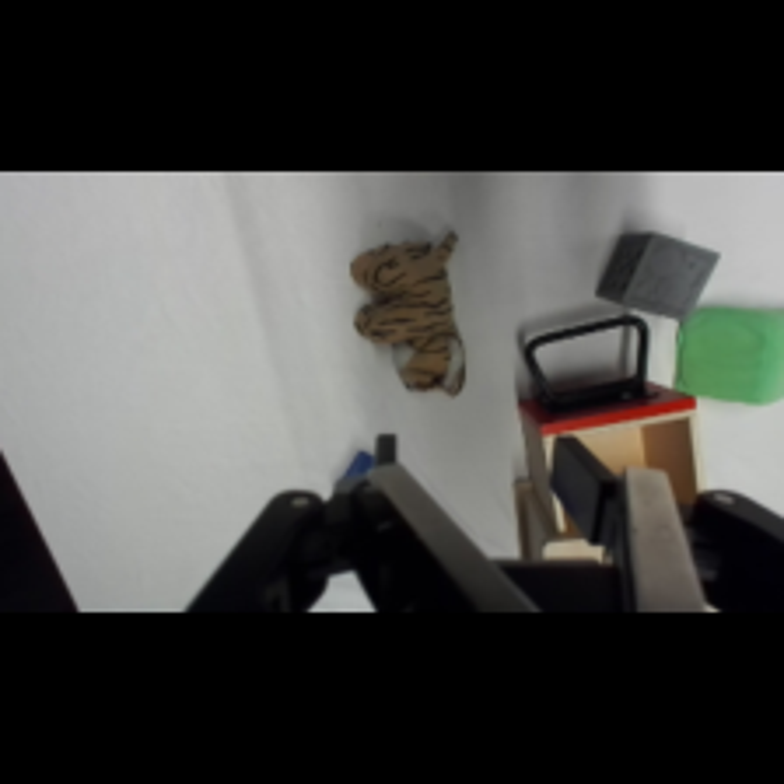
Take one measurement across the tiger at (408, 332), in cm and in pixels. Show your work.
Actual size ≈ 12.1 cm
Opposite edges: (403, 242), (412, 389)
Apparent size = √((412 - 403)² + (389 - 242)²) = 147 px
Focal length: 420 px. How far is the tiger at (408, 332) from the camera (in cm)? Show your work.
Depth = focal length · actual size / apparent size = 420 · 12.1 / 147 = 34.6 cm
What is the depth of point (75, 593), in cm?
51.5
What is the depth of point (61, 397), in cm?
43.7
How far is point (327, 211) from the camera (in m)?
0.373
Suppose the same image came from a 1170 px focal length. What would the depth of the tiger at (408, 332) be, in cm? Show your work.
Depth = focal length · actual size / apparent size = 1170 · 12.1 / 147 = 96.3 cm
